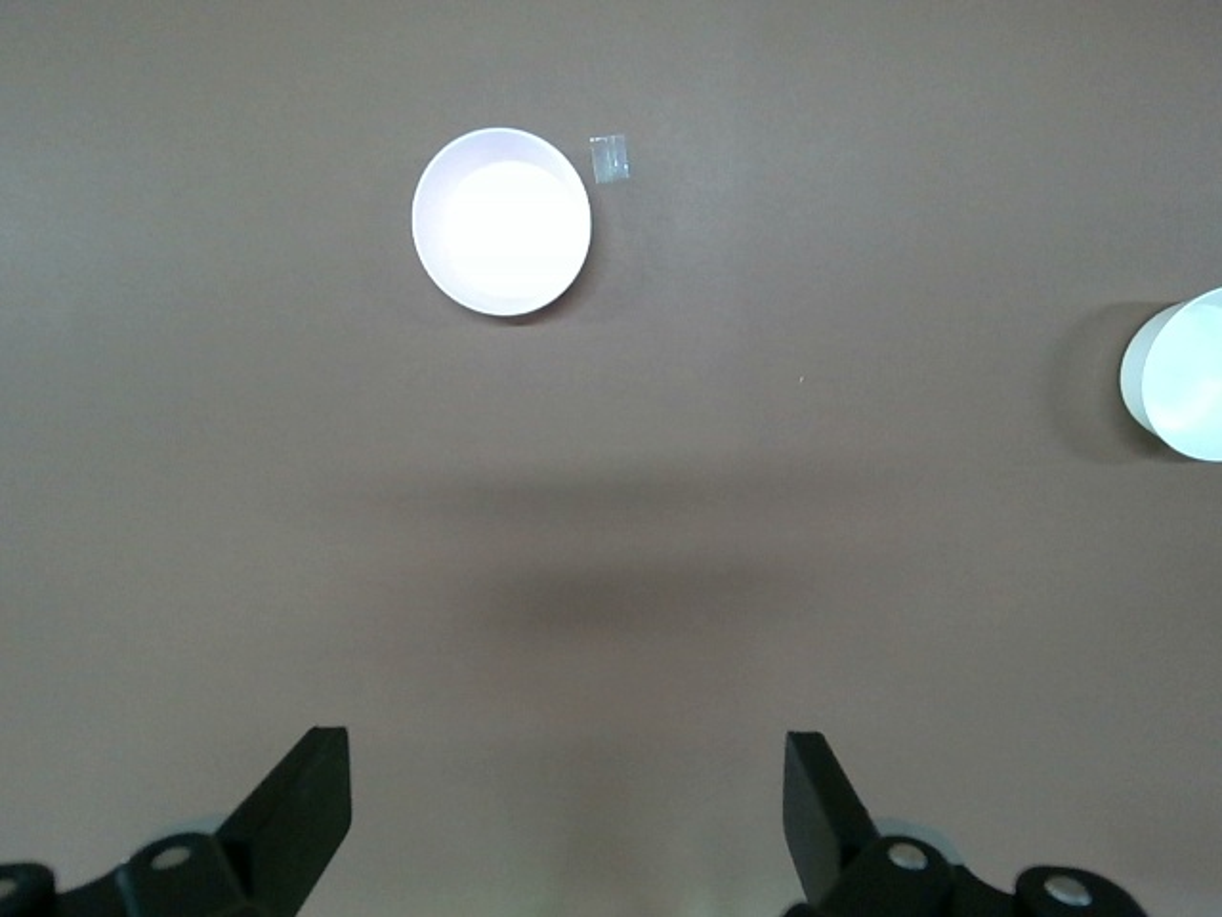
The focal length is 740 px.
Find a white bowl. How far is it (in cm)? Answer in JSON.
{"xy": [503, 205], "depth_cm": 52.3}
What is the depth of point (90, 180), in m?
0.529
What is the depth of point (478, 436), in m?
0.560
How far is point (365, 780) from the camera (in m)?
0.623
